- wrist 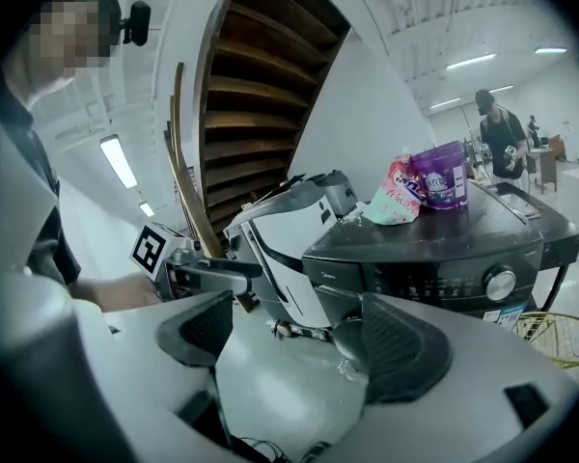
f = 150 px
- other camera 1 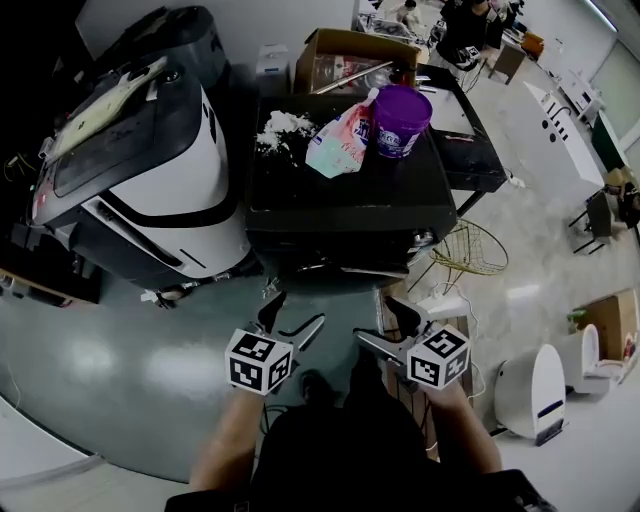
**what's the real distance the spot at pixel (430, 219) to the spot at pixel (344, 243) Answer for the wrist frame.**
25.0 centimeters

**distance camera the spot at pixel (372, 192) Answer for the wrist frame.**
137.7 centimeters

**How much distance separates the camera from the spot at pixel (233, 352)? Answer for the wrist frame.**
109.8 centimeters

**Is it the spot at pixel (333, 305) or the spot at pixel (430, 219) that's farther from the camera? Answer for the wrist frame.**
The spot at pixel (333, 305)

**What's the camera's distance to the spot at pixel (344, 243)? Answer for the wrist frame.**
40.4 centimeters

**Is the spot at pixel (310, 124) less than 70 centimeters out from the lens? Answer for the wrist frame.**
No

